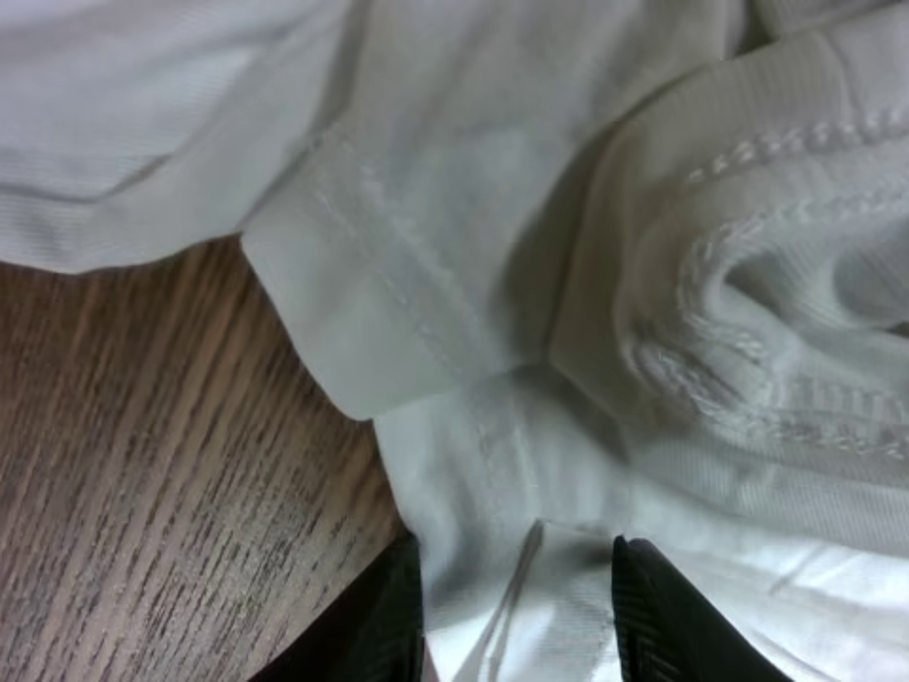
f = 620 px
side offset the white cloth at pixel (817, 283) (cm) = right: 3
